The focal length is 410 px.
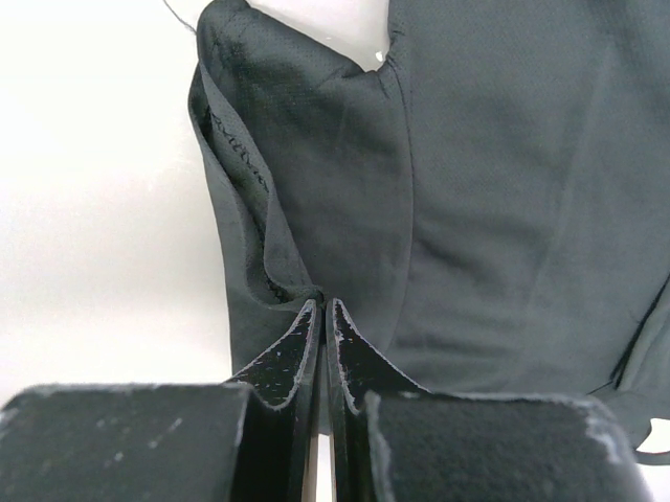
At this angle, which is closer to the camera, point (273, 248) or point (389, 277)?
point (273, 248)

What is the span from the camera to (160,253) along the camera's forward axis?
178mm

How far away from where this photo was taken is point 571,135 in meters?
0.179

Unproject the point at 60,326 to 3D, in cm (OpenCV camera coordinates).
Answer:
(-12.6, 3.3, 18.6)

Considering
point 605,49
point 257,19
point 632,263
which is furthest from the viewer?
point 632,263

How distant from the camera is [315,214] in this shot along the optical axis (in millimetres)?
180

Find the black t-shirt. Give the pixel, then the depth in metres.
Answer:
(493, 188), 0.184 metres

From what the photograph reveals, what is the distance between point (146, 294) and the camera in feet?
0.606

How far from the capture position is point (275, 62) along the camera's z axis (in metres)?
0.152

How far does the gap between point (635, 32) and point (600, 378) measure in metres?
0.180

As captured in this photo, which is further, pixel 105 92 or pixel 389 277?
pixel 389 277

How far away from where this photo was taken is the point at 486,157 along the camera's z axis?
0.179 meters

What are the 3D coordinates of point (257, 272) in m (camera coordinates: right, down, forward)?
(-0.033, 0.008, 0.177)

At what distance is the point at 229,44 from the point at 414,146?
8.2 centimetres

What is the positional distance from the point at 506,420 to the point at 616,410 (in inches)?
11.06

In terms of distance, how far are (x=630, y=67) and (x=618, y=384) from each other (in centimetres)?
17.1

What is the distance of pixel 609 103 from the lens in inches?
6.92

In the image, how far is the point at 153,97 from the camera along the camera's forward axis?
0.508 feet
